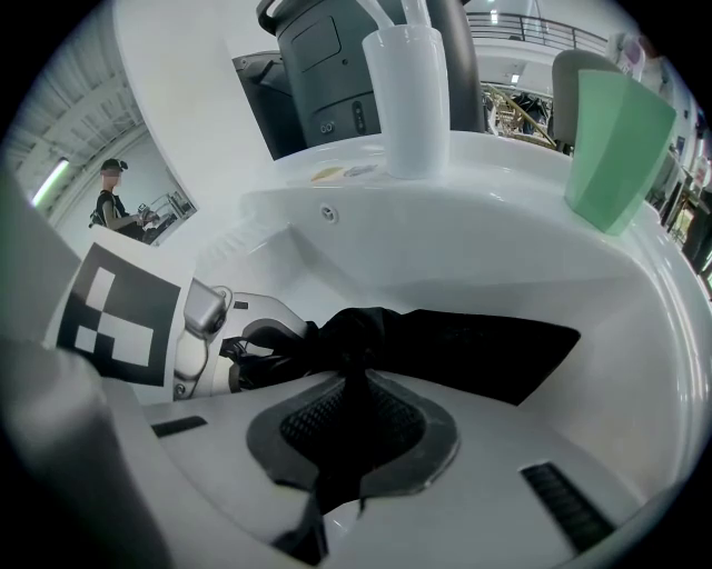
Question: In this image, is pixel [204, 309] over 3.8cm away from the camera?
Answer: yes

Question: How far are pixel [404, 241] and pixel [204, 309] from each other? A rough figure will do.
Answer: approx. 16cm

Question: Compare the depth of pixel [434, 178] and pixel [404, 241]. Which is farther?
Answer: pixel [404, 241]

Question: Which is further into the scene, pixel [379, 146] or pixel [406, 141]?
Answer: pixel [379, 146]

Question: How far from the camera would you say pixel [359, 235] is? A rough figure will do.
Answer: approx. 18cm

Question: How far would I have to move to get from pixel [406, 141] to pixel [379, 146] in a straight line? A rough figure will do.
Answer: approx. 10cm

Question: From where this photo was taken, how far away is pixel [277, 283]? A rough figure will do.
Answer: approx. 25cm

